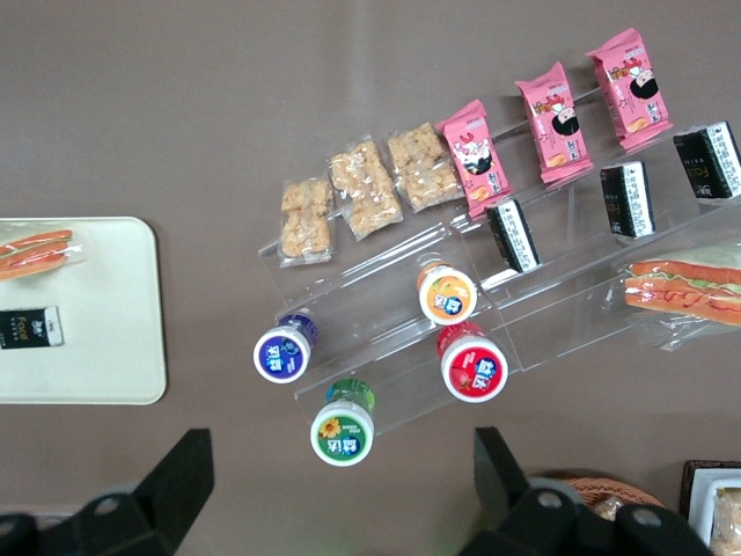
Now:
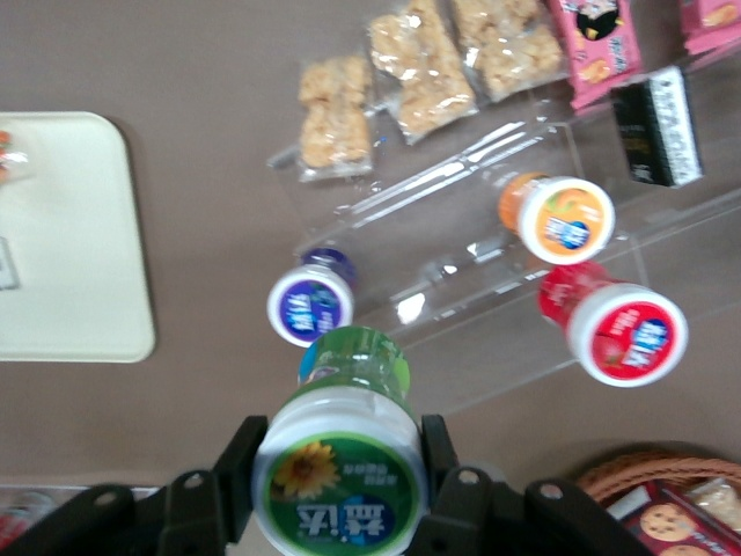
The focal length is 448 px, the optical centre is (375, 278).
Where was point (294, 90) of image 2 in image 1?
[279, 201]
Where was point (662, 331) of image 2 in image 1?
[492, 365]
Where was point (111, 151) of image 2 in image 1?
[144, 243]
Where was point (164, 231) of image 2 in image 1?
[179, 301]
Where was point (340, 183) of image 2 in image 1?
[310, 267]
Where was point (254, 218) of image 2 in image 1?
[247, 291]
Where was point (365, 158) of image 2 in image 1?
[325, 250]
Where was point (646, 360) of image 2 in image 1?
[484, 384]
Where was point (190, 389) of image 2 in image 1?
[192, 427]
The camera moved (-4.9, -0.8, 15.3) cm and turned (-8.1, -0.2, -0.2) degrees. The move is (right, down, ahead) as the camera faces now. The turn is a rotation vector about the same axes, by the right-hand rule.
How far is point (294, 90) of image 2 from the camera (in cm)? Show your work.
Same point in image 1: (279, 201)
Lens distortion: small
Without the rotation = (279, 201) rotated by (8.1, 0.2, 0.2) degrees = (278, 133)
Parallax in y = 133 - 90 = 43 px
Pixels from centre = 133 - 278 = -145 px
Depth = (focal length * move down - pixels from centre * move ahead) / parallax = (448 * (-0.8) - (-145) * 15.3) / 43 = (-358.4 - (-2218.5)) / 43 = 1860.1 / 43 = 43.3 cm
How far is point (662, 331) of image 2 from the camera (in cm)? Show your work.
Same point in image 1: (492, 365)
Lens distortion: small
Without the rotation = (492, 365) rotated by (8.1, 0.2, 0.2) degrees = (491, 301)
Parallax in x = 491 - 662 = -171 px
Pixels from centre = 491 - 375 = 116 px
Depth = (focal length * move right - pixels from centre * move ahead) / parallax = (448 * (-4.9) - 116 * 15.3) / (-171) = (-2195.2 - 1774.8) / (-171) = -3970 / (-171) = 23.2 cm
